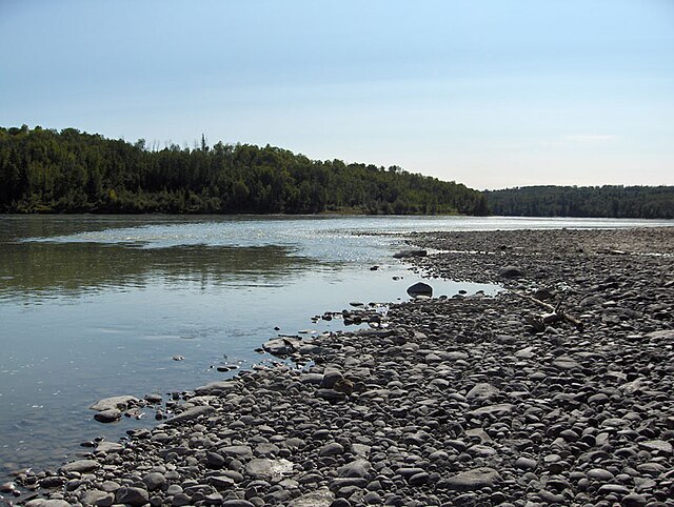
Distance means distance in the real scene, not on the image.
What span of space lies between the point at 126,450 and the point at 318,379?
140 inches

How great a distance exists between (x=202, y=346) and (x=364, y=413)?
20.3ft

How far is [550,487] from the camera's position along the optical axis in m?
6.04

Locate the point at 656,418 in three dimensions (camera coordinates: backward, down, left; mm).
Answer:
(-7387, 2035, -3946)

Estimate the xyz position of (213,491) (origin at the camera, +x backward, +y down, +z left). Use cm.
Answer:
(-650, 259, 134)

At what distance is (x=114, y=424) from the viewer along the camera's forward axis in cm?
885

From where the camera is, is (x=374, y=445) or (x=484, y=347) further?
(x=484, y=347)

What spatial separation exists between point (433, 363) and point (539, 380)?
223 centimetres

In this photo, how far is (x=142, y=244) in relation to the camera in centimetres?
4691

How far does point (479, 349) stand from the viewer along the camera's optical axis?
1214 centimetres

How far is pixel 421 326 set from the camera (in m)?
15.0

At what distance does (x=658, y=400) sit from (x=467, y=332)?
598 cm

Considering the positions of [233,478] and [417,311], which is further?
[417,311]

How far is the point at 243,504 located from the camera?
605cm

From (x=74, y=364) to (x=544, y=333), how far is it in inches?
394

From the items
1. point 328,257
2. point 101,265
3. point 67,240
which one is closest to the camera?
point 101,265

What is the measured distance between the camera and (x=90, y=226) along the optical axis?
77.5 meters

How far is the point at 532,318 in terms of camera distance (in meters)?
14.2

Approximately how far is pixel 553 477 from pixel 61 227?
2952 inches

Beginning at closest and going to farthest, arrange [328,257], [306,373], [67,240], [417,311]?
1. [306,373]
2. [417,311]
3. [328,257]
4. [67,240]

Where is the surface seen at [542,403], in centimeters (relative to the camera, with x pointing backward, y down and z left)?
(-846, 212, -291)

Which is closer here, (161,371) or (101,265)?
(161,371)

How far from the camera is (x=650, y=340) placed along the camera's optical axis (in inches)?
448
